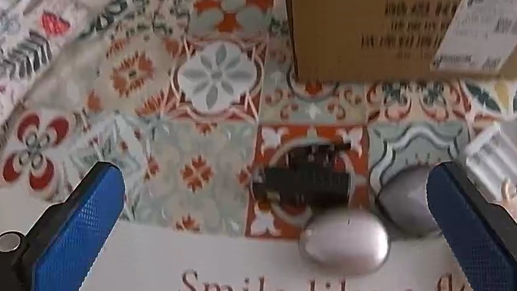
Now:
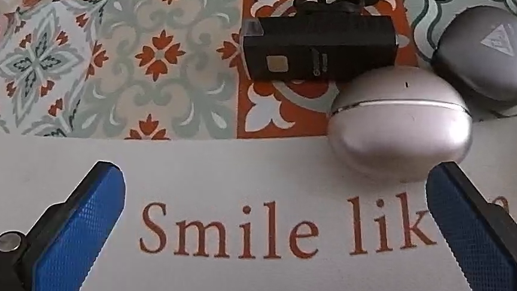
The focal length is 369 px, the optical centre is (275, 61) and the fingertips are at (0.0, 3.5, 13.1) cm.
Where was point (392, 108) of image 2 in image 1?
[337, 236]
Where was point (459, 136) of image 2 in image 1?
[380, 255]
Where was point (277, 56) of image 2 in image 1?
[273, 191]
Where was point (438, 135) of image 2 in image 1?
[365, 254]
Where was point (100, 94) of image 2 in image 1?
[154, 195]
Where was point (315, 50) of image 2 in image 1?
[297, 192]
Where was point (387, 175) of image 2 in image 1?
[331, 271]
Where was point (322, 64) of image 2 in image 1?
[302, 199]
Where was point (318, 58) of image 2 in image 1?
[298, 196]
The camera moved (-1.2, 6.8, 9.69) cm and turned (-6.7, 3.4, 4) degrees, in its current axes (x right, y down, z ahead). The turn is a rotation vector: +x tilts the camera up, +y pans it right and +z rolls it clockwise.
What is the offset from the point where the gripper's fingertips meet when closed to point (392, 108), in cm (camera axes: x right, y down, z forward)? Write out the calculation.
In image 1: (337, 236)
Lens distortion: too large to triangulate
Estimated depth ~ 14.1 cm
Right of the camera ~ 4.7 cm
Down from the camera ~ 1.9 cm
Offset = (right, down, depth) - fingertips = (4.7, 1.9, 14.1) - (0.0, 3.5, 13.1) = (4.7, -1.6, 1.0) cm
Between the fingers? maybe
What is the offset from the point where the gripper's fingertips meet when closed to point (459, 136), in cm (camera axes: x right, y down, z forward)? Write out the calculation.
In image 1: (380, 255)
Lens distortion: noticeable, but triangulation still works here
With the camera's turn undone = (380, 255) rotated by (6.7, -3.4, -4) degrees = (363, 194)
Shift in x = 363 - 459 = -96 px
Pixels from centre = 363 - 275 = 88 px
Depth = (focal length * move right - pixels from centre * move ahead) / shift = (369 * (-1.2) - 88 * 9.69) / (-96) = (-442.8 - 852.72) / (-96) = -1295.52 / (-96) = 13.5 cm
Right of the camera ~ 7.5 cm
Down from the camera ~ 3.1 cm
Offset = (right, down, depth) - fingertips = (7.5, 3.1, 13.5) - (0.0, 3.5, 13.1) = (7.5, -0.4, 0.4) cm
Between the fingers? no
